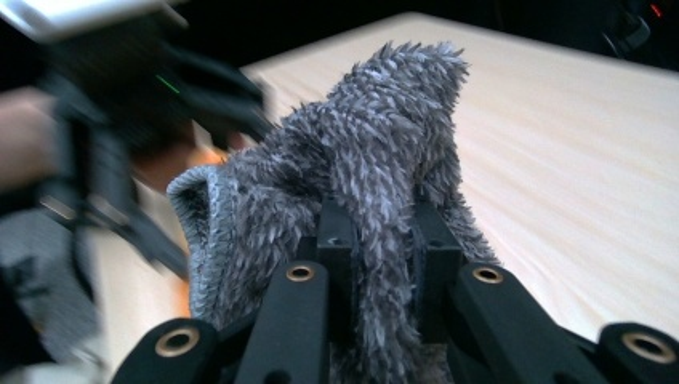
Depth of the spot at pixel (130,106) from the viewer?
Options: 18 centimetres | 12 centimetres
=> 18 centimetres
Depth of the spot at pixel (329,159) from the viewer?
Options: 4 centimetres | 9 centimetres
=> 9 centimetres
Depth of the spot at pixel (674,218) from the viewer?
Options: 24 centimetres | 35 centimetres
=> 24 centimetres
Depth of the spot at pixel (428,367) from the viewer?
Options: 8 centimetres | 4 centimetres | 13 centimetres | 3 centimetres
=> 8 centimetres
Depth of the spot at pixel (349,236) from the viewer?
Options: 8 centimetres | 14 centimetres
=> 8 centimetres
Depth of the spot at pixel (340,50) from the viewer?
Options: 109 centimetres | 58 centimetres
=> 58 centimetres
What's the as-the-crow-flies distance from the spot at pixel (340,50) to the spot at pixel (428,367)?
Options: 31 centimetres | 58 centimetres
=> 58 centimetres
